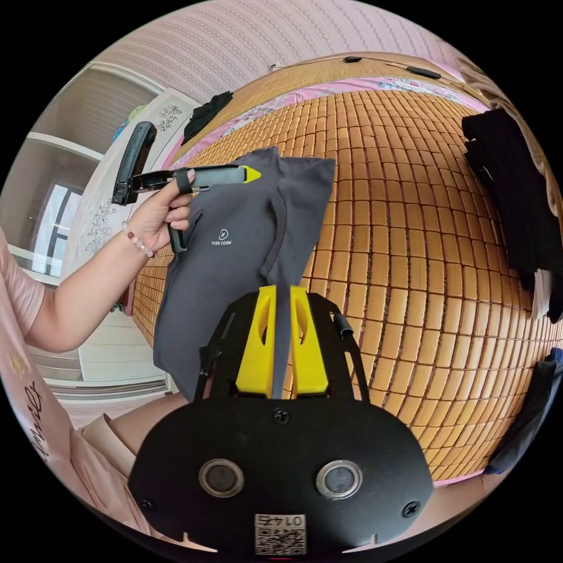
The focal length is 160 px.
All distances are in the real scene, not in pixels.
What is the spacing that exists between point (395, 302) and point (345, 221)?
128mm

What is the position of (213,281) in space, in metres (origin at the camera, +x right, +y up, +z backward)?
(-0.136, 0.012, -0.309)

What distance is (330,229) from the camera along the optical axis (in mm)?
222

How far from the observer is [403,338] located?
0.156 meters

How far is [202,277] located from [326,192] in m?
0.290

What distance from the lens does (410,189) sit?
0.169 metres

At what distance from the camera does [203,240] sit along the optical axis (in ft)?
1.132

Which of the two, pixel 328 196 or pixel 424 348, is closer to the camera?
pixel 424 348

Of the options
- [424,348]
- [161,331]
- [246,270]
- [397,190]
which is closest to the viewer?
[424,348]

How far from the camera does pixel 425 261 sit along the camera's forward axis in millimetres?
154

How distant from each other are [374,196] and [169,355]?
1.873ft

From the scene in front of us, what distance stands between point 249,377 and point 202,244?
1.169 ft

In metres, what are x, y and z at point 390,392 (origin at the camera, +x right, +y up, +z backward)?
(0.132, -0.127, -0.150)

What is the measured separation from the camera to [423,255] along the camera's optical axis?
0.156 metres

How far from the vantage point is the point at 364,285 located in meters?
0.187

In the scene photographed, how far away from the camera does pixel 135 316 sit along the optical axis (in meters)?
0.635

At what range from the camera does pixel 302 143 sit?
276 mm

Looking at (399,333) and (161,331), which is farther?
(161,331)

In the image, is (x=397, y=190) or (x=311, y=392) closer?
(x=311, y=392)

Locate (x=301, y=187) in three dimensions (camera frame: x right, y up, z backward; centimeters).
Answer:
(3.1, 16.4, -24.1)

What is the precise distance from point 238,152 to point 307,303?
1.722 ft

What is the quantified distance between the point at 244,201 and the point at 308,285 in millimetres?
220

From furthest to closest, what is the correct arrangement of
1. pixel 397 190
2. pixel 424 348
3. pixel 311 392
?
pixel 397 190
pixel 424 348
pixel 311 392
